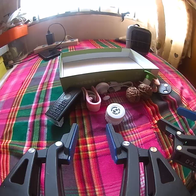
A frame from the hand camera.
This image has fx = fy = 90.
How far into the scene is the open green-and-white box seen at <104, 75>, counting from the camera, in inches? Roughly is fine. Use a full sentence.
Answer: The open green-and-white box seen at <104, 75> has a depth from the camera of 7 in.
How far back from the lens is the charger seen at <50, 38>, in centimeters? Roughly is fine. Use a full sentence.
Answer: Seen from the camera, the charger seen at <50, 38> lies at a depth of 38 cm.
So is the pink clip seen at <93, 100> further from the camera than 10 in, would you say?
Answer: no
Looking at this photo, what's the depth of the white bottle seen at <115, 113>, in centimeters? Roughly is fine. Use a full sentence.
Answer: The white bottle seen at <115, 113> appears at a camera distance of 12 cm.
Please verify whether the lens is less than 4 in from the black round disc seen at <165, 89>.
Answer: no
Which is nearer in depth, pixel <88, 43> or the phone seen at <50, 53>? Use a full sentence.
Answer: Checking pixel <88, 43> against the phone seen at <50, 53>, the one with less depth is the phone seen at <50, 53>.
